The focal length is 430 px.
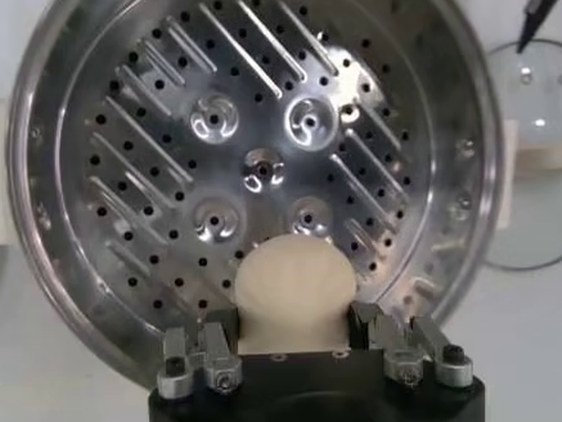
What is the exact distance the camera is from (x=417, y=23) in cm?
28.9

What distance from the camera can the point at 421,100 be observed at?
330 mm

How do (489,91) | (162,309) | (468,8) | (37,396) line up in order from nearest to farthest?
1. (489,91)
2. (162,309)
3. (37,396)
4. (468,8)

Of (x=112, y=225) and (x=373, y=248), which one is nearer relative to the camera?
(x=112, y=225)

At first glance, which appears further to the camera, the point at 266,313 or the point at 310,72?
the point at 310,72

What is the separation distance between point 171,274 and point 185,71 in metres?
0.14

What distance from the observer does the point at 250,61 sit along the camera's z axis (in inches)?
12.00

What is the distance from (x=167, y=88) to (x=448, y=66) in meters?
0.19

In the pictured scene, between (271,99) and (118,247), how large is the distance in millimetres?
153

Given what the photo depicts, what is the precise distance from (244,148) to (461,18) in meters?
0.16

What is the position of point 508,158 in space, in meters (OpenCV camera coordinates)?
(0.159, -0.036, 0.299)

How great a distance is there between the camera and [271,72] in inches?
12.21

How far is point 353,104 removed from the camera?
32.7cm

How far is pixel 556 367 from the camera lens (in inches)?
23.09

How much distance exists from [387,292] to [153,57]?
24.9 cm

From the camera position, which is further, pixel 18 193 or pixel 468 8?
pixel 468 8

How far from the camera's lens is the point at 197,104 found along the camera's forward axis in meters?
0.30

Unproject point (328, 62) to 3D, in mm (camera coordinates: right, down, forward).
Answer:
(35, -111, 319)

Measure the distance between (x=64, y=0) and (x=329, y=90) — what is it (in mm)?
183

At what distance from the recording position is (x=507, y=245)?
0.54 m

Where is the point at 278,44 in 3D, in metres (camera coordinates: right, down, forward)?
(-0.002, -0.121, 0.309)

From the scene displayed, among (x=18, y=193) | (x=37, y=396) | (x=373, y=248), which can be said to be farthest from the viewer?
(x=37, y=396)

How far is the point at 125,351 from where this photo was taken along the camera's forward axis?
0.24 metres
